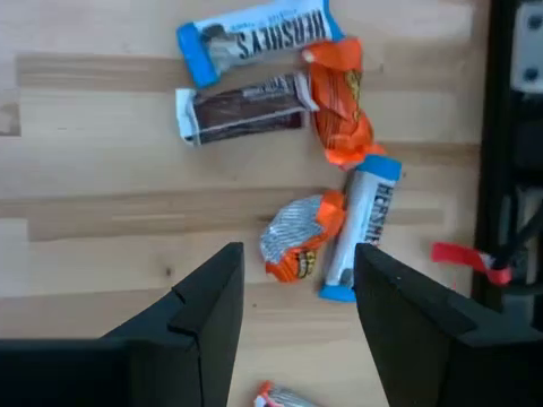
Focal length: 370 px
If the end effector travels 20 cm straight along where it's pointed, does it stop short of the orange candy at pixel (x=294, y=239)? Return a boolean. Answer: False
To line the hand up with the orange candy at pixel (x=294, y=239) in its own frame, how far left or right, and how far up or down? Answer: Right by 0.2 cm, down by 3.8 cm
